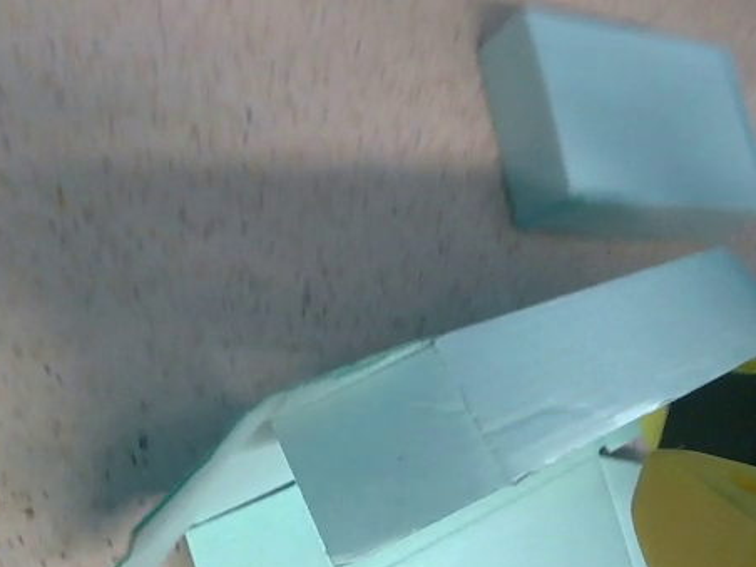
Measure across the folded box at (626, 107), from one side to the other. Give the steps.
True size ≈ 11.2 cm
Opposite edges: (621, 236), (630, 25)
Apparent size = √((630 − 621)² + (236 − 25)²) = 211 px
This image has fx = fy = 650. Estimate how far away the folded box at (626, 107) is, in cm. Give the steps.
Depth = focal length × true size ÷ apparent size = 650 × 11.2 ÷ 211 = 34.5 cm
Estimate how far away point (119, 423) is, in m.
0.23
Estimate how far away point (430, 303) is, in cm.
29.4
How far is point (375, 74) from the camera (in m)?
0.32
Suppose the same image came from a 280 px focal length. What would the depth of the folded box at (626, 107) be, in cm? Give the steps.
Depth = focal length × true size ÷ apparent size = 280 × 11.2 ÷ 211 = 14.9 cm
